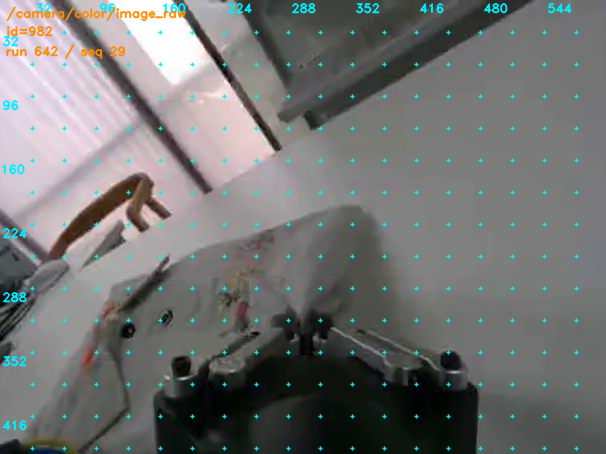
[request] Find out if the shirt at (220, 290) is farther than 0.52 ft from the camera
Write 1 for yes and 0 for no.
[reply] 1
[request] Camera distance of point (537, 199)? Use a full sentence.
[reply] The distance between the lens and point (537, 199) is 0.8 ft.
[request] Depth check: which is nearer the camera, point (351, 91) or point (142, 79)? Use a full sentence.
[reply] In the comparison between point (351, 91) and point (142, 79), the closer to the camera is point (351, 91).
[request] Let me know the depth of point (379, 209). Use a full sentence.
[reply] Point (379, 209) is at a depth of 1.1 ft.
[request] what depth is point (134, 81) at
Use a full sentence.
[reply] Along the camera's viewing axis, point (134, 81) is 5.8 ft out.
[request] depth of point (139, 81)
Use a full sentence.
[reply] The depth of point (139, 81) is 5.8 ft.
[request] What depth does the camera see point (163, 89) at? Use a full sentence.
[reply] From the viewpoint of this photo, point (163, 89) is 5.8 ft away.
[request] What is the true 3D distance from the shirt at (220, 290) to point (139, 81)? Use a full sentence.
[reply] The actual distance between the shirt at (220, 290) and point (139, 81) is close to 5.5 ft.
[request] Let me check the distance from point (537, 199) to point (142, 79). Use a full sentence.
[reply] Point (537, 199) and point (142, 79) are 6.0 ft apart.
